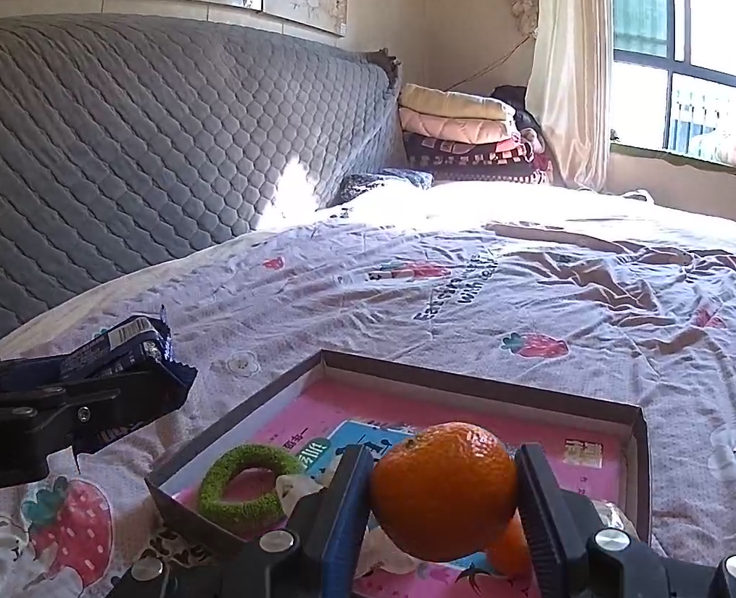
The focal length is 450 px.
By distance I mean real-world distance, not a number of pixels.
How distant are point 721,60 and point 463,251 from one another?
11.052 feet

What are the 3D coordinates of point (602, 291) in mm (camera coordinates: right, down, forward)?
(349, -17, 601)

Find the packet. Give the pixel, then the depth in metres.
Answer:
(120, 346), 0.172 metres

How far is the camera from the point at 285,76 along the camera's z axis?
121.6 centimetres

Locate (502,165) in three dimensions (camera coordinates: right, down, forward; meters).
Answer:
(0.576, -0.602, 1.851)

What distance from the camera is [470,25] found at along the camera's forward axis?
2444mm

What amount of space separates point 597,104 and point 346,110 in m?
1.640

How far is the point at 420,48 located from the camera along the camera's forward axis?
8.192ft

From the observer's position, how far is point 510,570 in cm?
19.6

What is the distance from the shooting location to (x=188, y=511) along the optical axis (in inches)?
9.13

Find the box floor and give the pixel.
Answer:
[531,432]

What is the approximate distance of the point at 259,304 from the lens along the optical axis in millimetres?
602

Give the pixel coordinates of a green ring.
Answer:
(244, 487)

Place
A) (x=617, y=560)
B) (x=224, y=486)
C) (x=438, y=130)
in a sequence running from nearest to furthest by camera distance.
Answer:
1. (x=617, y=560)
2. (x=224, y=486)
3. (x=438, y=130)

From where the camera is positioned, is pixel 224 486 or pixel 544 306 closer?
pixel 224 486

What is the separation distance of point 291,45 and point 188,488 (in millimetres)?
1390

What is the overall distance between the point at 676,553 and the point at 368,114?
5.554 ft

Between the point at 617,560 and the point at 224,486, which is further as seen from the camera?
the point at 224,486

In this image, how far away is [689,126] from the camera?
2.586 m

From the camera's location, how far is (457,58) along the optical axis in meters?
2.549
